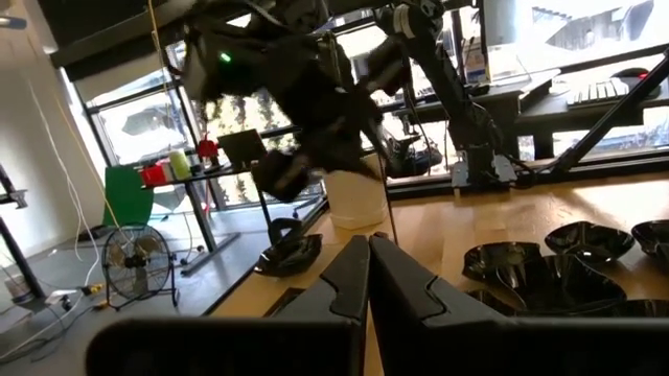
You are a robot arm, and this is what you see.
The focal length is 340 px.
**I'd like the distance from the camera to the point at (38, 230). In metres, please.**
3.260 m

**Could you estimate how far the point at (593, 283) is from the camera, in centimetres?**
33.8 cm

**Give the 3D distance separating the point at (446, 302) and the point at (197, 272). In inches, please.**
103.1 in

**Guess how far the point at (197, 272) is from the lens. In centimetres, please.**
240.7 cm

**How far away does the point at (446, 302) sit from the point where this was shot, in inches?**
2.4 in

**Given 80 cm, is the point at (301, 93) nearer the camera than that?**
Yep

